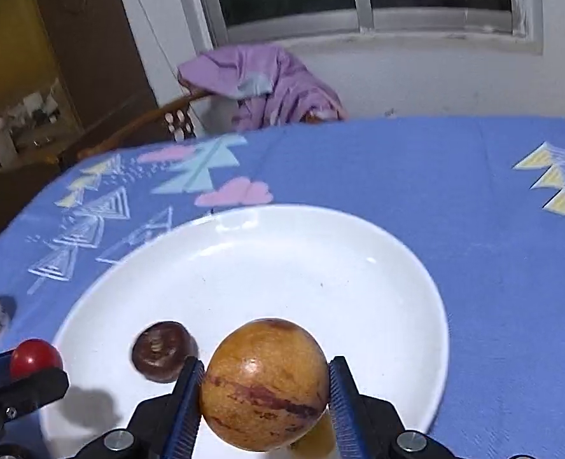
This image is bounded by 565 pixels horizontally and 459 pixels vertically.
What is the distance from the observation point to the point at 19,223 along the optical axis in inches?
19.42

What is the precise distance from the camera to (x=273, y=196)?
0.396 meters

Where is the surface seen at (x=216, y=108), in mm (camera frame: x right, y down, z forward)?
(-231, -436, 1344)

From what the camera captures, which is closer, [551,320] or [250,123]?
[551,320]

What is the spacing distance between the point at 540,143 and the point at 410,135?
0.165 metres

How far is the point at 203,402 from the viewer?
0.330 ft

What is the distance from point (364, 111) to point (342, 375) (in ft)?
4.212

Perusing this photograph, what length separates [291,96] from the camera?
0.940 meters

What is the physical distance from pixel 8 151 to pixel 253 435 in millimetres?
1395

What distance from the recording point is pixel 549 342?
20.6 cm

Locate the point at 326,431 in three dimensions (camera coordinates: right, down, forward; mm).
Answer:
(22, 97, 171)

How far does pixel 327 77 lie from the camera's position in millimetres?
1254

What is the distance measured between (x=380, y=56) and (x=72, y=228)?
42.37 inches

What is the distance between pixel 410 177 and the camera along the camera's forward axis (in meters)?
0.379

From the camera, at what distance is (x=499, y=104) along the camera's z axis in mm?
1116

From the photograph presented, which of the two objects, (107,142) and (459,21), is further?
(459,21)

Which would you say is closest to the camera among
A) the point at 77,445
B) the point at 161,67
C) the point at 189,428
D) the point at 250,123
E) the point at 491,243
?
the point at 189,428
